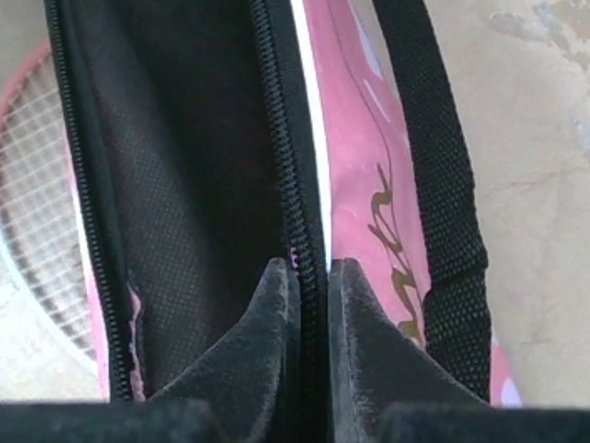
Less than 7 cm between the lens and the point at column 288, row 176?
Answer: Nope
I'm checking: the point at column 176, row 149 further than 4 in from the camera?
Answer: Yep
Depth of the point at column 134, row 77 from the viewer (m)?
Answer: Roughly 0.200 m from the viewpoint.
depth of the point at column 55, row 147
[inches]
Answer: Close to 16.4 in.
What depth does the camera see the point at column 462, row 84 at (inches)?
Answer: Estimated at 16.3 in.
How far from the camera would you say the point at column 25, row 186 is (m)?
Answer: Looks like 0.416 m.
